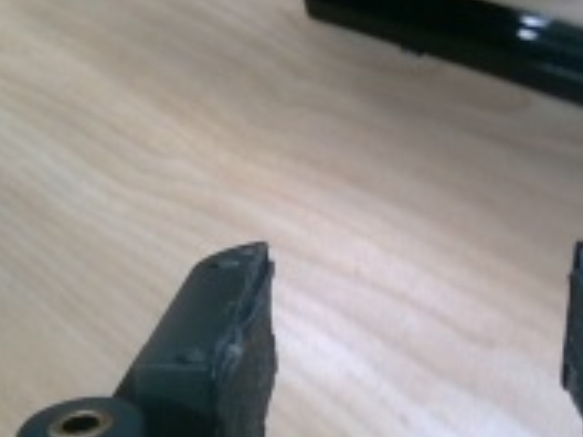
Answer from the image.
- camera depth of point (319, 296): 9.3 in
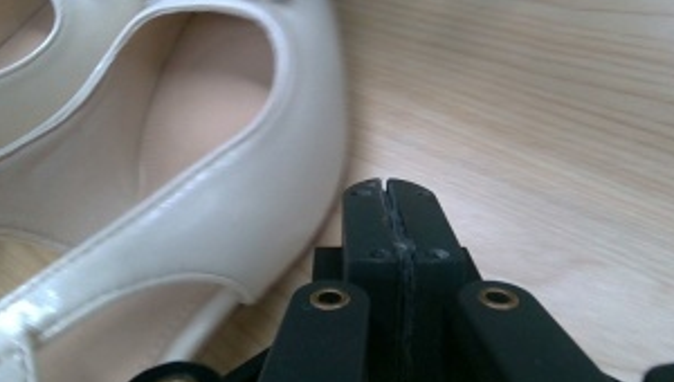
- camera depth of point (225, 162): 4.8 in
